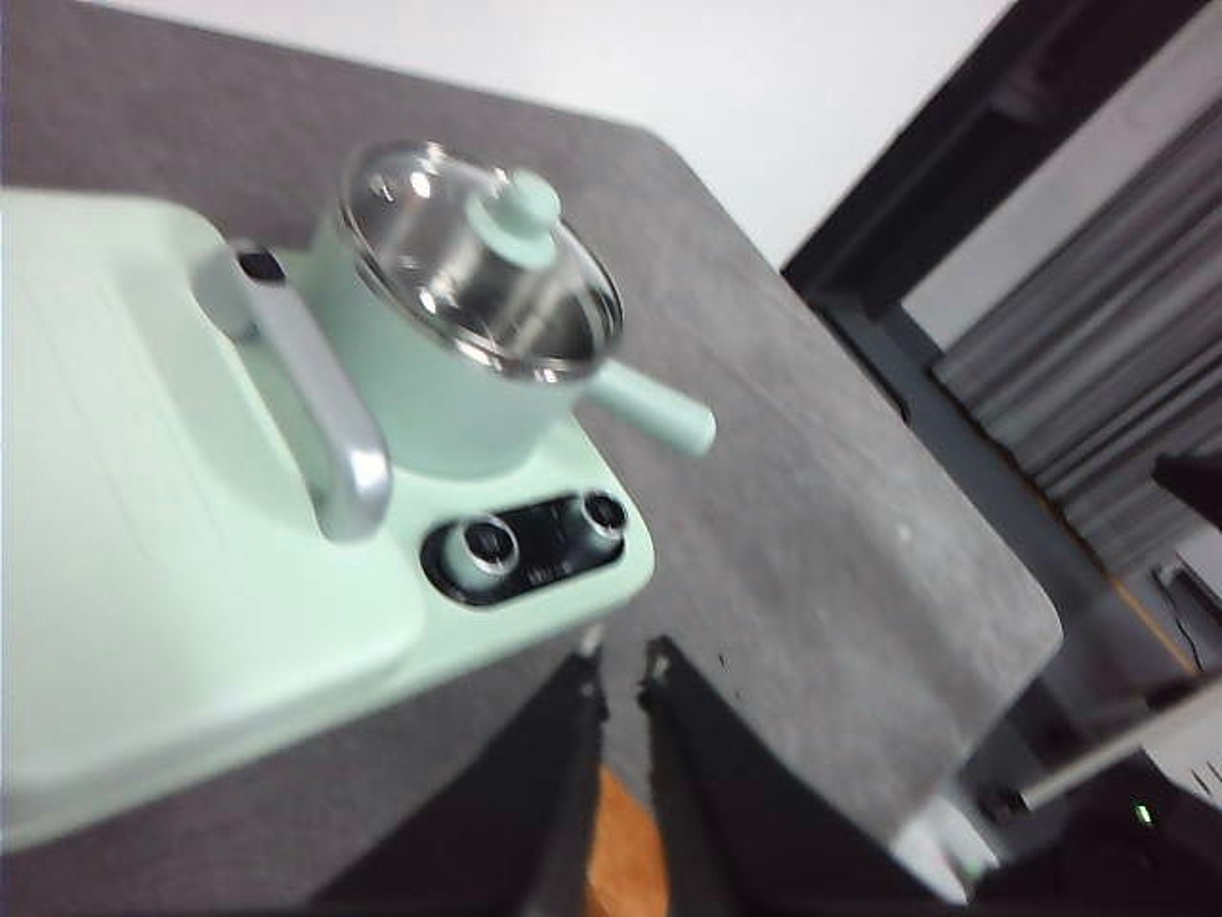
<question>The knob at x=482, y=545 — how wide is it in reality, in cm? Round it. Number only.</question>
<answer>4</answer>
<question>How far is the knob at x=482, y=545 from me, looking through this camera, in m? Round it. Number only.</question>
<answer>0.41</answer>
